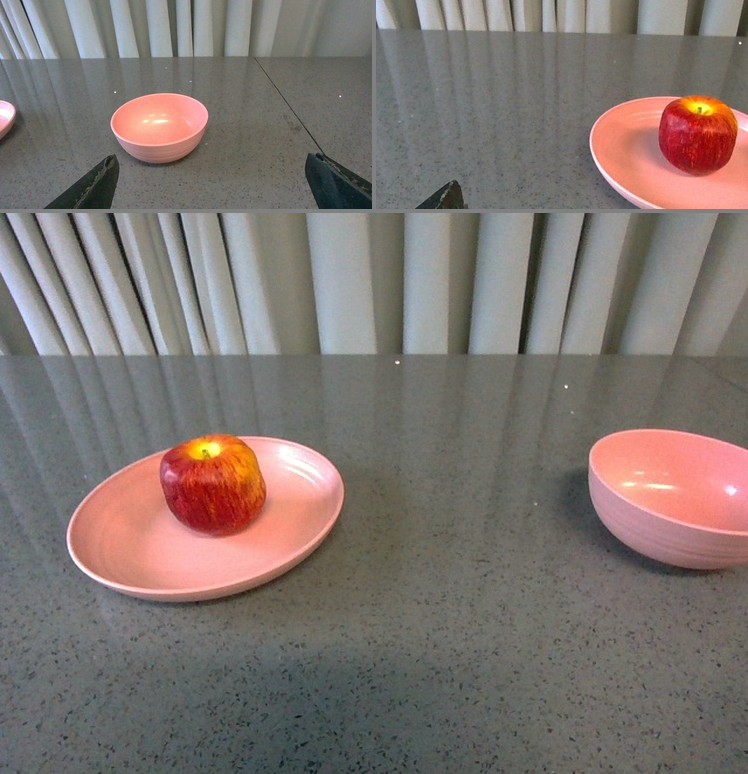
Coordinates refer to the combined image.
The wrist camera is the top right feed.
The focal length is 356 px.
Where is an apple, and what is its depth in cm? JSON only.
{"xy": [698, 134], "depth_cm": 30.2}
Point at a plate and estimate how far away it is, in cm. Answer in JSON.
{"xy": [645, 168], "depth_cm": 34.9}
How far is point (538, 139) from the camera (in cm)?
39.9
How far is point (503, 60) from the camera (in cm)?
60.7
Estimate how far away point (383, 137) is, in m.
0.397
